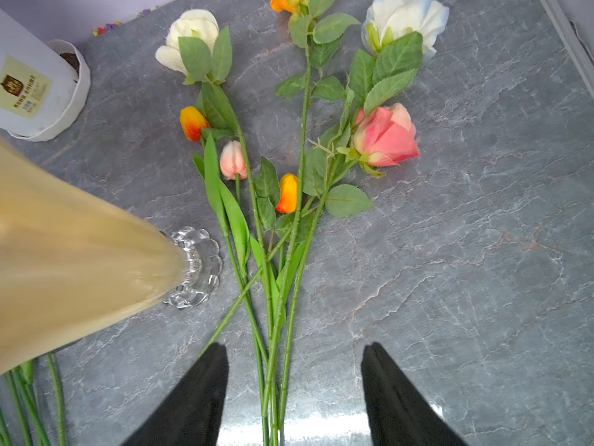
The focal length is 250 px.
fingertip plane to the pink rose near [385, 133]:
179mm
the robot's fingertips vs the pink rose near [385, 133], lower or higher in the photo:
lower
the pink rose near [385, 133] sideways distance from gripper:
right by 85mm
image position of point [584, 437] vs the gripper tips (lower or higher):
lower
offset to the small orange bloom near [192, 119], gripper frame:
left by 127mm, then up by 50mm, then forward by 266mm
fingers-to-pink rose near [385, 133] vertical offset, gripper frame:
up by 48mm
